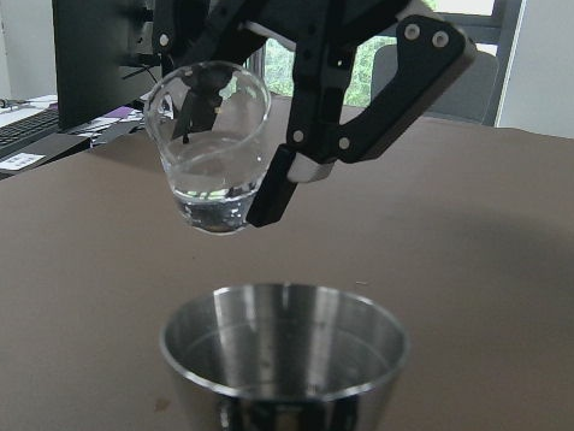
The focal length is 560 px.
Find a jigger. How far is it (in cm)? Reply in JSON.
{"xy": [285, 373], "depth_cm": 17.6}
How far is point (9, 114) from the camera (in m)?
1.469
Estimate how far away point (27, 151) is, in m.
1.008
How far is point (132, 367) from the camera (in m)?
0.427
